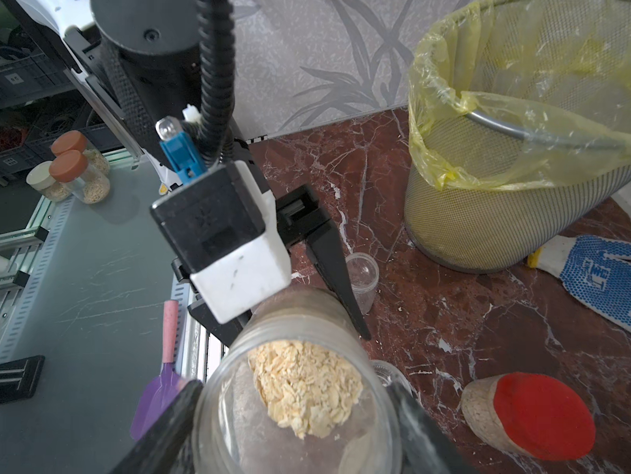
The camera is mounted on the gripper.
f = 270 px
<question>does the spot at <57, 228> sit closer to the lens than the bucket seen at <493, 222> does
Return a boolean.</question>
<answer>False</answer>
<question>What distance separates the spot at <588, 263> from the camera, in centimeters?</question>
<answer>Approx. 47 centimeters.</answer>
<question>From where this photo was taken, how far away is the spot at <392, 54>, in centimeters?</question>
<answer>Approx. 69 centimeters.</answer>
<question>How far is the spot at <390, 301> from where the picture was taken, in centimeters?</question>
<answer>Approx. 47 centimeters.</answer>
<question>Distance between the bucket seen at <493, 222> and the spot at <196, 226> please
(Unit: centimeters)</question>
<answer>Approx. 39 centimeters.</answer>
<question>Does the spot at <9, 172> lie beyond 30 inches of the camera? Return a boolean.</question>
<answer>True</answer>
